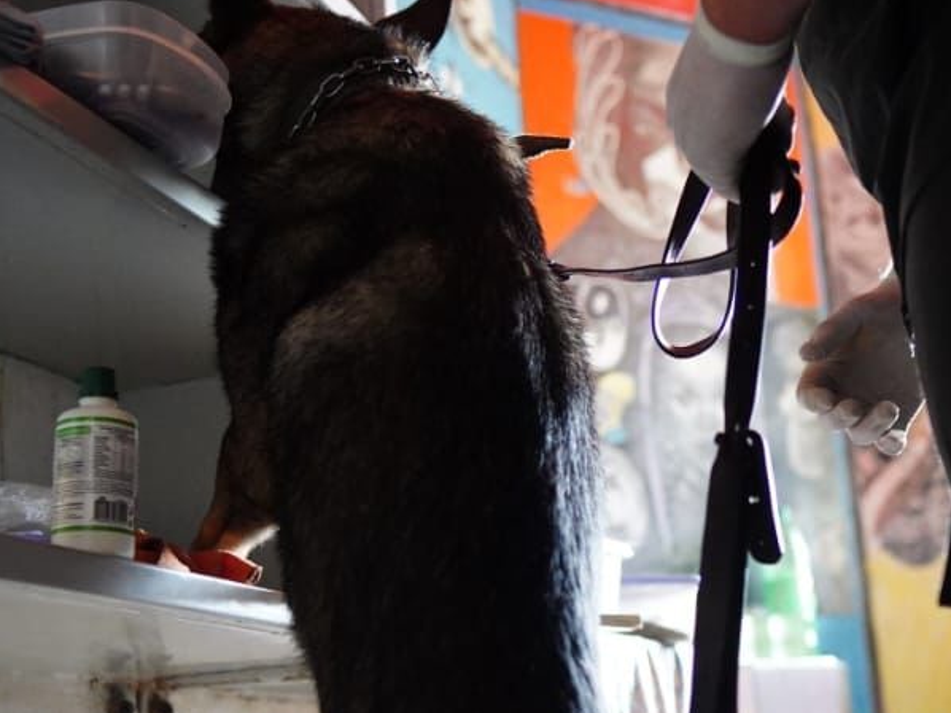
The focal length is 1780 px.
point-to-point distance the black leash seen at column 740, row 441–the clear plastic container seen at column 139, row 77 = 0.6 meters
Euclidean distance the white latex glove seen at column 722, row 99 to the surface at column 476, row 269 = 0.3 meters
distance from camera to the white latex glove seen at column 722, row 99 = 1.4 meters
